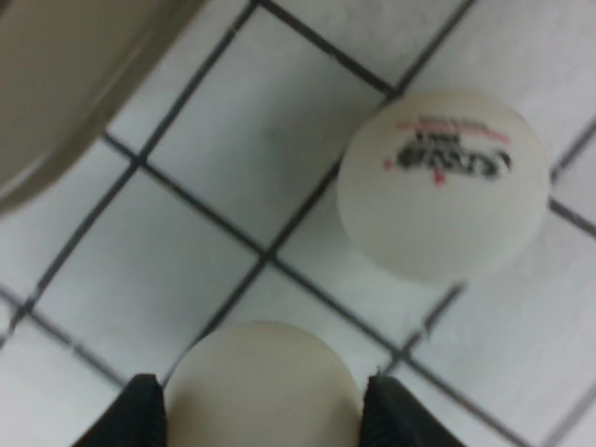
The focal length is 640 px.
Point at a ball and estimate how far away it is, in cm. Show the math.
Pixel: (442, 186)
Opposite edges: (338, 206), (547, 167)
Span in the image = sqrt((547 - 338)^2 + (206 - 167)^2) = 213 px
Physical span ≈ 3.9 cm
Distance = focal length * physical span / span in the image = 640 * 3.9 / 213 = 11.7 cm
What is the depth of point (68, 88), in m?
0.07
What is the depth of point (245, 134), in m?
0.15
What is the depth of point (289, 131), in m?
0.15
